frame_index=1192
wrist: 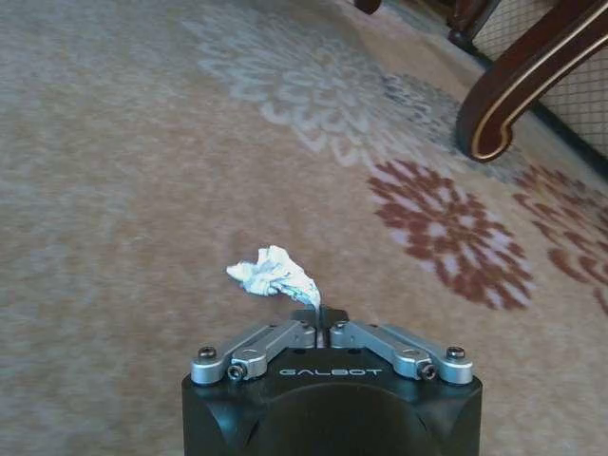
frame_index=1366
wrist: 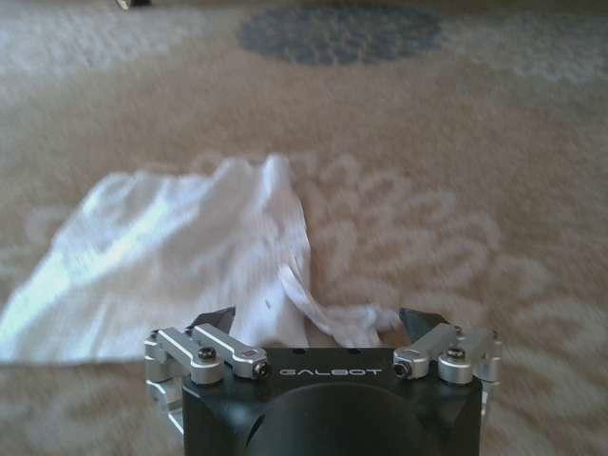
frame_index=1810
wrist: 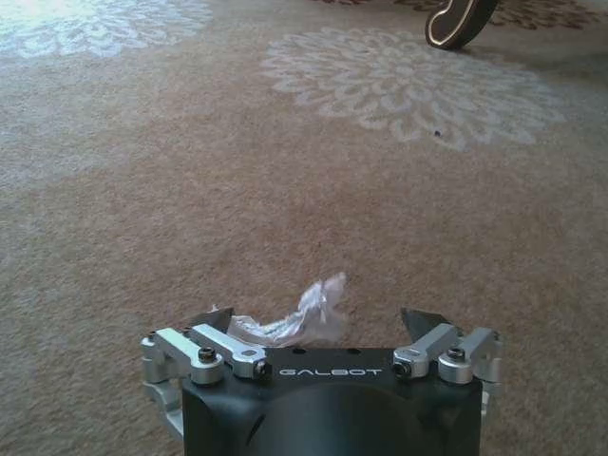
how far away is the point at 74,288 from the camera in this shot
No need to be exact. It's about 0.24 meters away.
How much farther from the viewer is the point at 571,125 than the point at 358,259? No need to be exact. The point at 571,125 is farther by 0.19 meters.
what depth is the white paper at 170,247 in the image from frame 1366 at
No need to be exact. Maybe 0.27 meters.
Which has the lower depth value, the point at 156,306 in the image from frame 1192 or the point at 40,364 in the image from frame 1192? The point at 40,364 in the image from frame 1192 is nearer the lens.
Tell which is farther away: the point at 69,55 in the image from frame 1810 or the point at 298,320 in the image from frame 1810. The point at 69,55 in the image from frame 1810 lies farther out.
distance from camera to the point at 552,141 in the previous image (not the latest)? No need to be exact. It's roughly 0.37 meters from the lens.
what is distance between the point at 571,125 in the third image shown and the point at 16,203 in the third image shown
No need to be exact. 0.60 meters or so.
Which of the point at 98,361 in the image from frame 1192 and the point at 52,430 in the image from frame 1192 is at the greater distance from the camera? That's the point at 98,361 in the image from frame 1192.
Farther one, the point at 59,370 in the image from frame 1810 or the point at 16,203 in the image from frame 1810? It would be the point at 16,203 in the image from frame 1810.
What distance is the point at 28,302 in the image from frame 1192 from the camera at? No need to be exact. Its depth is about 0.19 meters.
